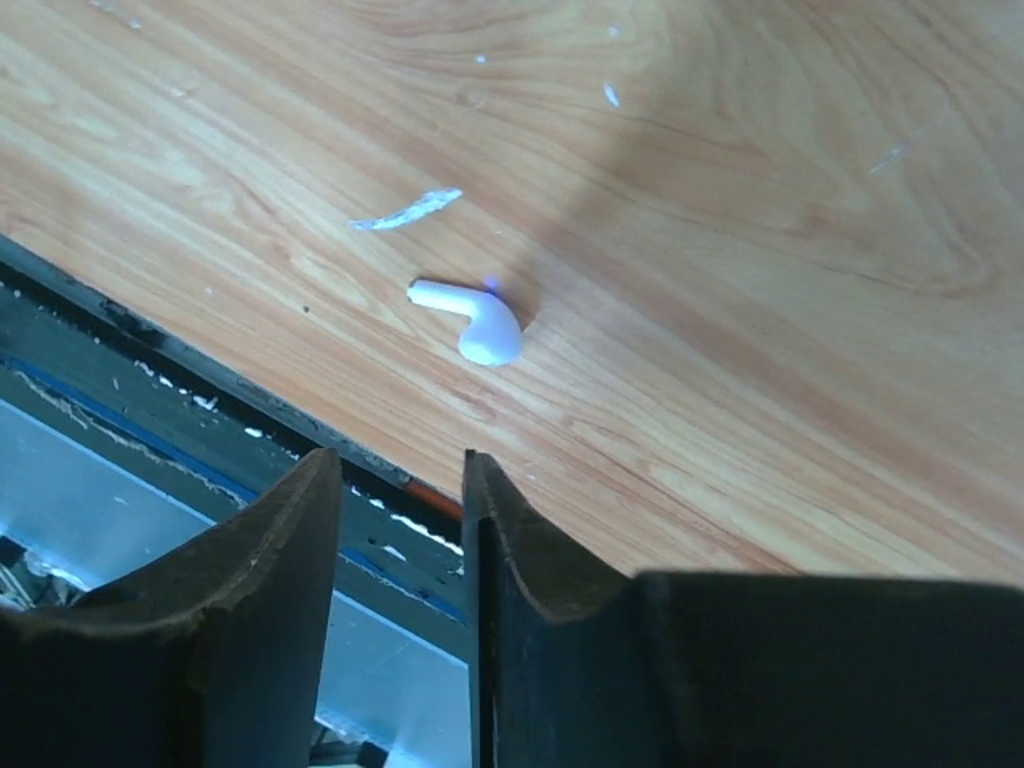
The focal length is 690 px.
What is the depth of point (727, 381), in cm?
15.9
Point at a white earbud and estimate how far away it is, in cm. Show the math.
Pixel: (490, 340)
Edges: (439, 283), (513, 359)
Apparent size = sqrt((513 - 439)^2 + (359 - 283)^2) = 106 px
True size ≈ 2.6 cm
Depth = focal length * true size / apparent size = 690 * 2.6 / 106 = 16.9 cm
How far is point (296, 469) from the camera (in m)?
0.125
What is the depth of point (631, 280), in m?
0.149
